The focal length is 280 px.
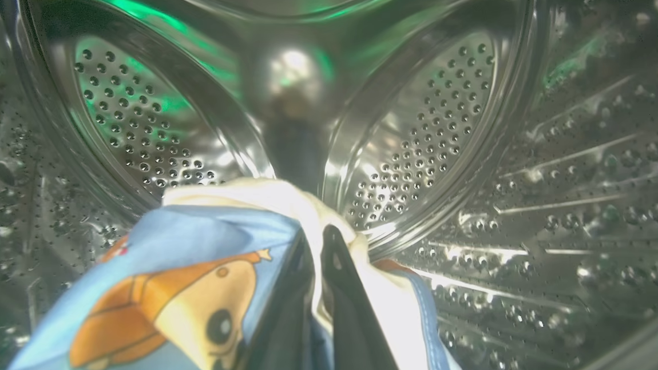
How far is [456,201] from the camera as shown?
32.7 cm

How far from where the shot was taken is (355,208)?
0.352 m

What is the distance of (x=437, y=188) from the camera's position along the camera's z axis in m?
0.337

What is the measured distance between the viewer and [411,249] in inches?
13.90

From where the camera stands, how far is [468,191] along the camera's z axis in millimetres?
317
